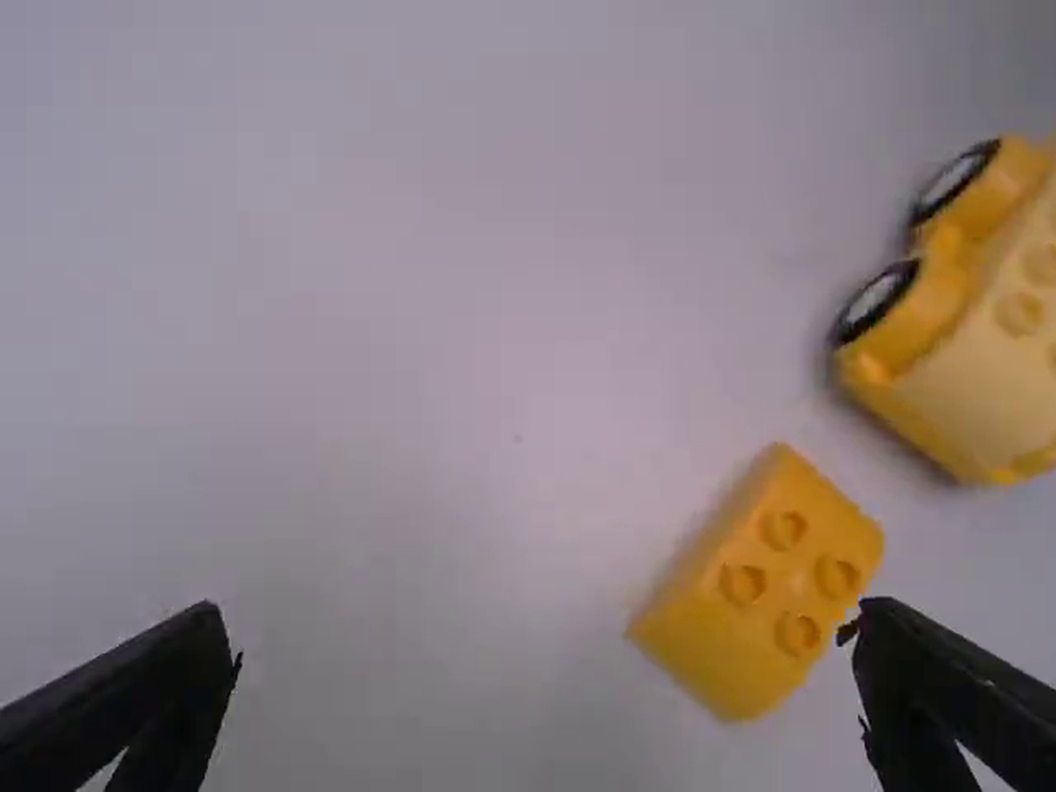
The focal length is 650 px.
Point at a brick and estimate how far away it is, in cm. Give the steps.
Location: (763, 583)
Edges: (683, 685), (842, 493)
Size in the image = √((842 − 683)² + (685 − 493)²) = 249 px
Actual size ≈ 6.0 cm
Depth = focal length × actual size / size in the image = 650 × 6.0 / 249 = 15.7 cm
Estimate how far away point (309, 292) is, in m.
0.161
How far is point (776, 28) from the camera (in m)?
0.203
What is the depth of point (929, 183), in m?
0.198
